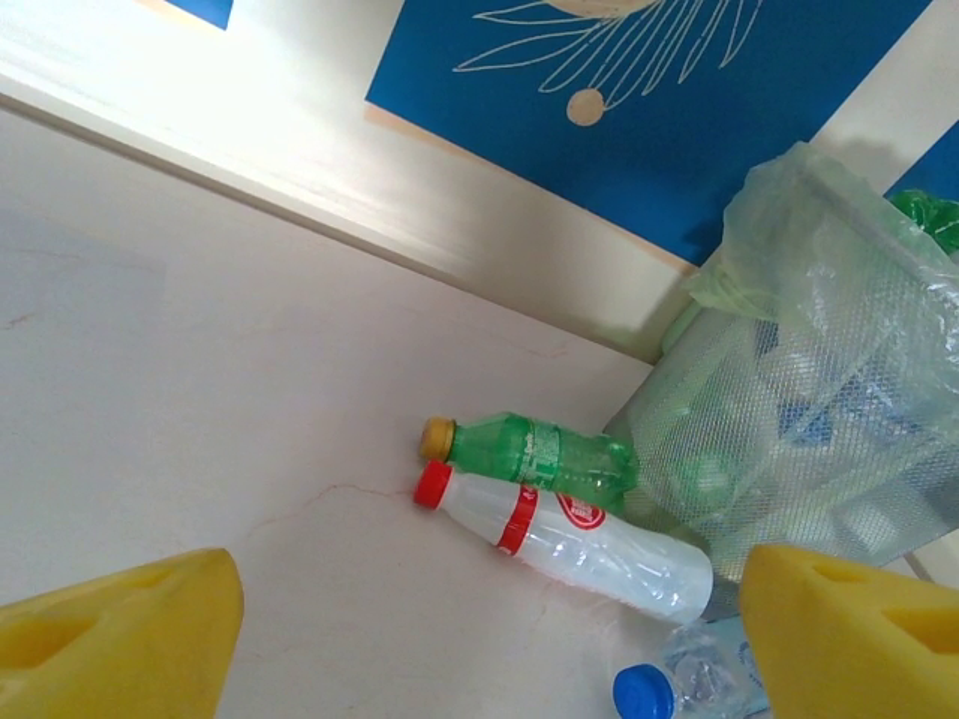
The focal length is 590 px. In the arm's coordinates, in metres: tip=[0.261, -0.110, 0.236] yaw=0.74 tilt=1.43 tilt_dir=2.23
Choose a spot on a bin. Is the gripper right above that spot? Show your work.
Bin: at (809, 421)
Going straight down, the gripper lands: below the picture
Gap right in the picture ~ 0.251 m
Gap up in the picture ~ 0.217 m
Picture right, in the arm's axes = (cos(yaw), sin(yaw)) = (cos(0.74), sin(0.74)) = (0.738, 0.674)
Picture up, in the arm's axes = (-sin(yaw), cos(yaw)) = (-0.674, 0.738)
Move = gap right * picture right + gap up * picture up = 0.251 * (0.738, 0.674) + 0.217 * (-0.674, 0.738) = (0.039, 0.329) m
New position = tip + move = (0.261, -0.110) + (0.039, 0.329) = (0.300, 0.219) m
Distance to move = sqrt(0.039**2 + 0.329**2) = 0.331 m
Lined up (within 0.02 m)? 0.331 >= 0.02, so no
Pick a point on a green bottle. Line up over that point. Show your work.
Green bottle: at (540, 454)
Going straight down, the gripper lands: below the picture
Gap right in the picture ~ 0.136 m
Gap up in the picture ~ 0.240 m
Picture right, in the arm's axes = (cos(yaw), sin(yaw)) = (cos(0.74), sin(0.74)) = (0.738, 0.674)
Picture up, in the arm's axes = (-sin(yaw), cos(yaw)) = (-0.674, 0.738)
Move = gap right * picture right + gap up * picture up = 0.136 * (0.738, 0.674) + 0.240 * (-0.674, 0.738) = (-0.061, 0.269) m
New position = tip + move = (0.261, -0.110) + (-0.061, 0.269) = (0.200, 0.159) m
Distance to move = sqrt((-0.061)**2 + 0.269**2) = 0.276 m
Lined up before the move (within 0.02 m)? 0.276 >= 0.02, so no
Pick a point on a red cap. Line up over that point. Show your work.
Red cap: at (432, 484)
Going straight down, the gripper lands: below the picture
Gap right in the picture ~ 0.069 m
Gap up in the picture ~ 0.206 m
Picture right, in the arm's axes = (cos(yaw), sin(yaw)) = (cos(0.74), sin(0.74)) = (0.738, 0.674)
Picture up, in the arm's axes = (-sin(yaw), cos(yaw)) = (-0.674, 0.738)
Move = gap right * picture right + gap up * picture up = 0.069 * (0.738, 0.674) + 0.206 * (-0.674, 0.738) = (-0.088, 0.199) m
New position = tip + move = (0.261, -0.110) + (-0.088, 0.199) = (0.173, 0.089) m
Distance to move = sqrt((-0.088)**2 + 0.199**2) = 0.218 m
Lined up before the move (within 0.02 m)? 0.218 >= 0.02, so no
